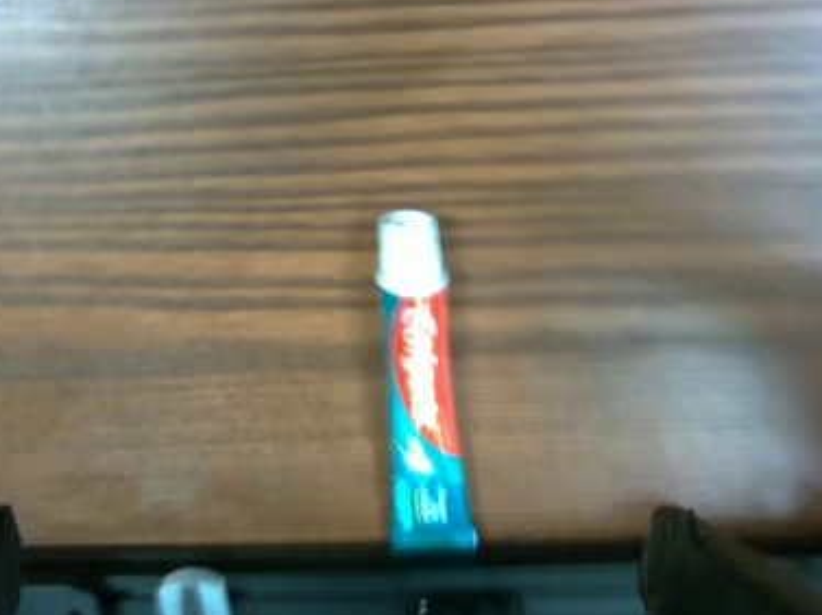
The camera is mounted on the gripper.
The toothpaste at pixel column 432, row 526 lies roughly eight inches from the fingertips.
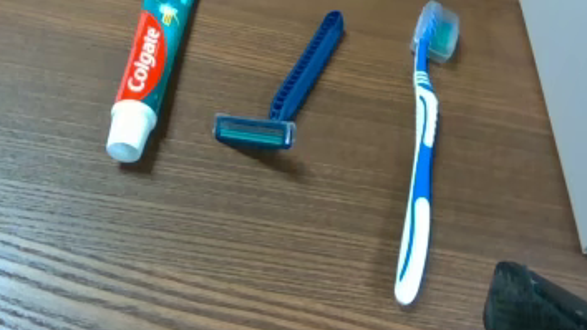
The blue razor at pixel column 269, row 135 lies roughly six inches from the fingertips.
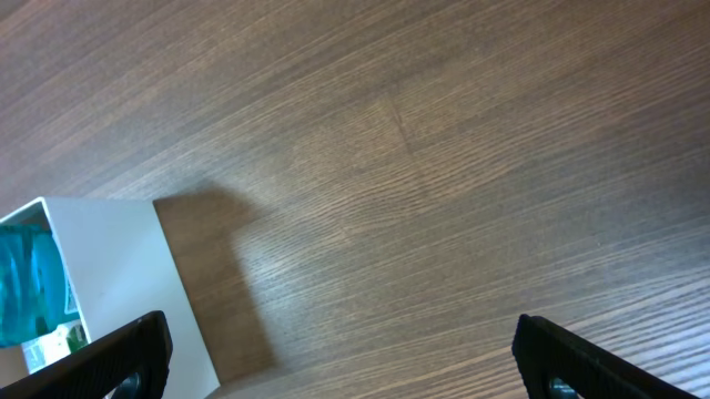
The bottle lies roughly ten inches from the fingertips.
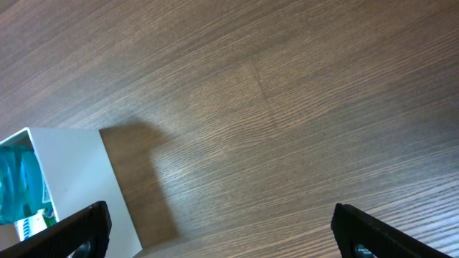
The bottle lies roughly ten inches from the fingertips.
